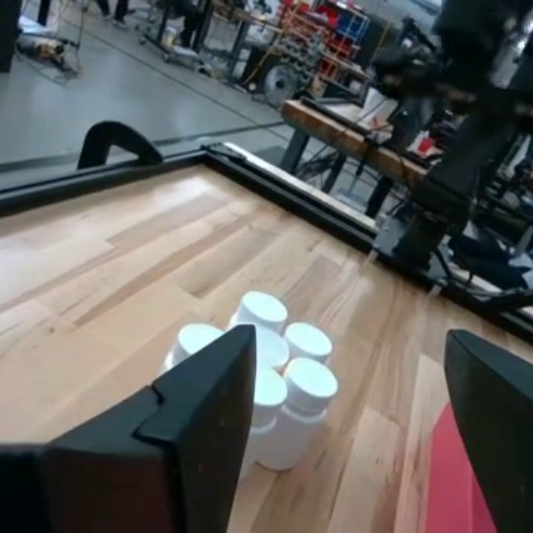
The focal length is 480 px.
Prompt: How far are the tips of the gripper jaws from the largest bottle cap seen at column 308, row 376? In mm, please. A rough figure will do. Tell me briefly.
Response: Distance is 204 mm.

